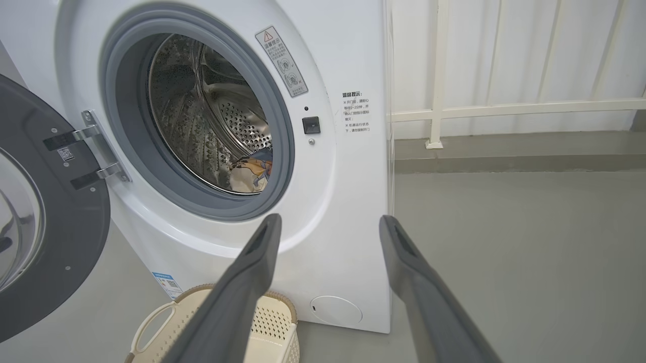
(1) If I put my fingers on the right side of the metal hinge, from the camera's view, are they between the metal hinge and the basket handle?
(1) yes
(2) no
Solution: (1) yes
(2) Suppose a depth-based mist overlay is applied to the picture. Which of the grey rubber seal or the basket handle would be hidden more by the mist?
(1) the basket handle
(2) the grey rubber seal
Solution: (1) the basket handle
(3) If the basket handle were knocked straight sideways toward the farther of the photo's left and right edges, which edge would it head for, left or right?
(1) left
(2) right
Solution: (2) right
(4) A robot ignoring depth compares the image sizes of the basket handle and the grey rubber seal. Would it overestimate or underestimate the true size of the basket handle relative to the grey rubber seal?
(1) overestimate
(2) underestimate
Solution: (2) underestimate
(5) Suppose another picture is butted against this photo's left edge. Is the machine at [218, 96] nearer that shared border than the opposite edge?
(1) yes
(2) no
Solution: (1) yes
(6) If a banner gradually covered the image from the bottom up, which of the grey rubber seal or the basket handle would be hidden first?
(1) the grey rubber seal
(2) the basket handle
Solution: (2) the basket handle
